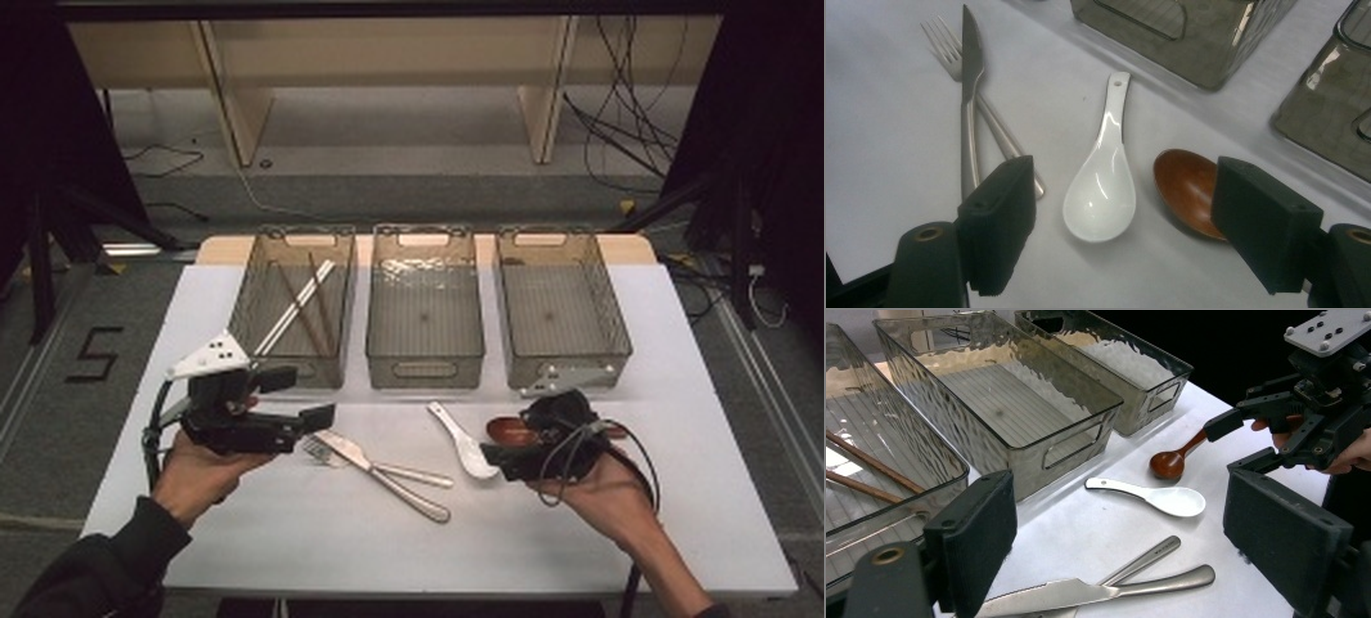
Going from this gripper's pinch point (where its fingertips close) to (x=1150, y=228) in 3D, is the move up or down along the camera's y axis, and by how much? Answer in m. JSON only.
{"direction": "down", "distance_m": 0.039}

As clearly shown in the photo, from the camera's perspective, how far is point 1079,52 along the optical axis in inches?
9.45

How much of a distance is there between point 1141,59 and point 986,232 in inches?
7.81

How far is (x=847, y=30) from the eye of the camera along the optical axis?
29.0 cm

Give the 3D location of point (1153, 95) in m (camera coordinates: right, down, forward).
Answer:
(0.042, -0.044, 0.212)

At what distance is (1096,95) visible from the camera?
0.218 m

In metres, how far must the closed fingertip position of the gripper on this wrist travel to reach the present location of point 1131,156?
0.081

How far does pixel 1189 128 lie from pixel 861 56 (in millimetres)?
314

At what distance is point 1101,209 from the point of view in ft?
0.530

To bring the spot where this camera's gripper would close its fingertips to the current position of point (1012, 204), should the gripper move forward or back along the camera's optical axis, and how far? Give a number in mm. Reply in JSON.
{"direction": "back", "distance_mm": 36}

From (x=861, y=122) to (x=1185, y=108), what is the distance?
26.6 centimetres

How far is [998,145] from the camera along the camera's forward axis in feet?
0.682

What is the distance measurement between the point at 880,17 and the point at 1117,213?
0.329 meters

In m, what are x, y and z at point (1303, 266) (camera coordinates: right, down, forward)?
(0.051, 0.028, 0.068)

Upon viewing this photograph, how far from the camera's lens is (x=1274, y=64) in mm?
211

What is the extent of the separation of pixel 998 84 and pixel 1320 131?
230 mm

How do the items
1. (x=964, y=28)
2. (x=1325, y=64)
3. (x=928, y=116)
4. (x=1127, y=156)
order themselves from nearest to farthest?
(x=1325, y=64) < (x=1127, y=156) < (x=928, y=116) < (x=964, y=28)

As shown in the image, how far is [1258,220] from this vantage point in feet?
0.251

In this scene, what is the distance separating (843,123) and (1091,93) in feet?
0.701

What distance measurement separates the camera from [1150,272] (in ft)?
0.523

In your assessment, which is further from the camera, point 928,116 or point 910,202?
point 928,116

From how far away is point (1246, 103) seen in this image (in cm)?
20.0

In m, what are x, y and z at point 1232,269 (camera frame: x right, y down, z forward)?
(0.075, 0.064, 0.155)

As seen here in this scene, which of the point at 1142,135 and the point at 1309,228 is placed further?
the point at 1142,135

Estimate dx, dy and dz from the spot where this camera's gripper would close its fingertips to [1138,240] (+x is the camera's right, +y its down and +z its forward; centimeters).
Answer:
(1.6, 4.5, 5.5)

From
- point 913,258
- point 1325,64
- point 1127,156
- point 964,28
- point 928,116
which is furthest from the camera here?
point 964,28

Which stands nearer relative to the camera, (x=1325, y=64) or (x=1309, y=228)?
(x=1309, y=228)
